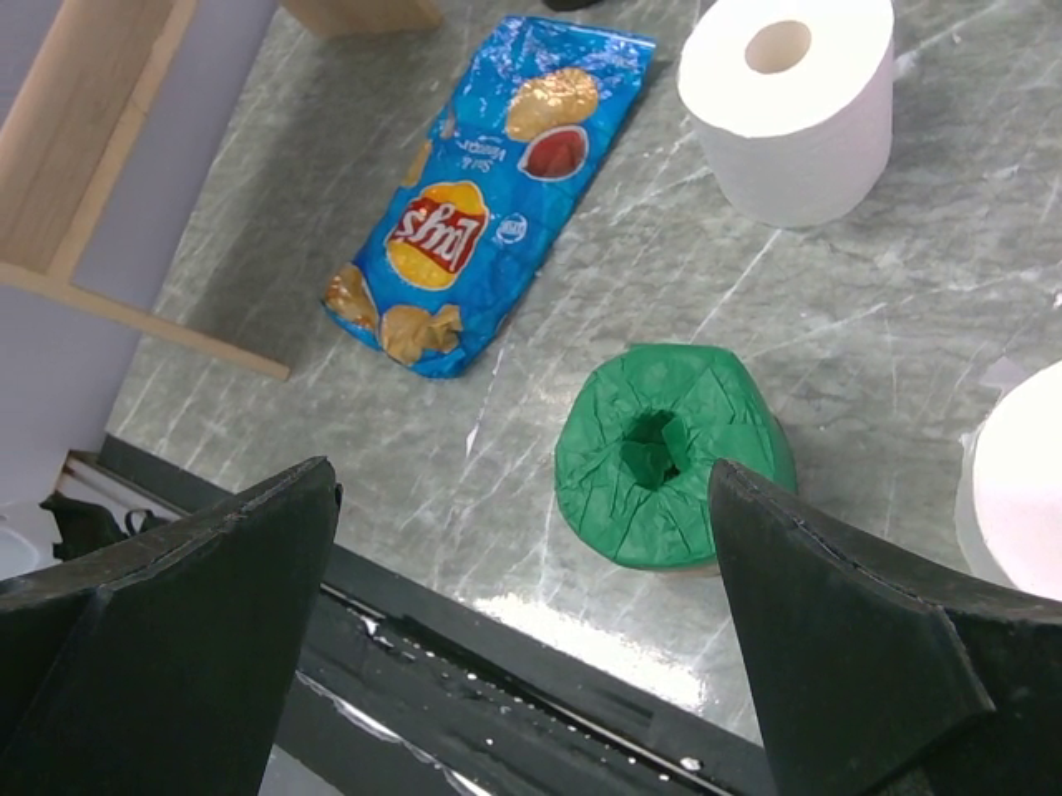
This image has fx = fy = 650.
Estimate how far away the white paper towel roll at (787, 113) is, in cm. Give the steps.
Real size ≈ 10.9 cm
Edges: (692, 113), (890, 113)
Size in the image = 890 - 692 = 198 px
Distance from the camera = focal length · real size / size in the image = 650 · 10.9 / 198 = 35.8 cm
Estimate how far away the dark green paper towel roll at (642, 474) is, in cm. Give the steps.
Real size ≈ 11.2 cm
Edges: (577, 533), (751, 379)
Size in the image = √((751 - 577)² + (533 - 379)²) = 232 px
Distance from the camera = focal length · real size / size in the image = 650 · 11.2 / 232 = 31.4 cm
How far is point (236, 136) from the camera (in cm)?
77.8
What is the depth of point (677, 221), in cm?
46.7
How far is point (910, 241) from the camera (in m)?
0.390
